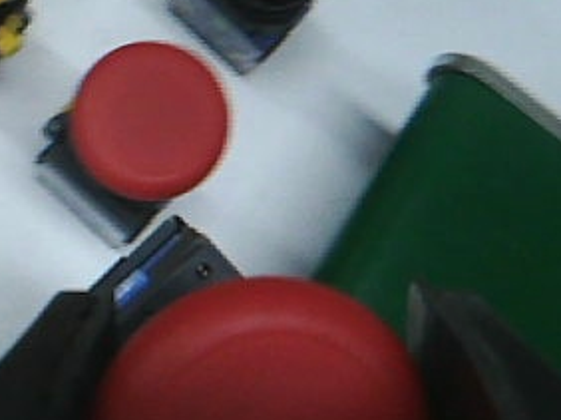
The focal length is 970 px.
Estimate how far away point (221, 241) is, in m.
0.30
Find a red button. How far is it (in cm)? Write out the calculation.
Position in the image: (150, 108)
Opposite edges: (80, 86), (219, 156)
Span in the image = √((219 − 80)² + (156 − 86)²) = 156 px
Physical span ≈ 3.6 cm
Depth = focal length × physical span ÷ span in the image = 970 × 3.6 ÷ 156 = 22.4 cm
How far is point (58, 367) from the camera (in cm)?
9.9
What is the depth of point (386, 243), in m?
0.24
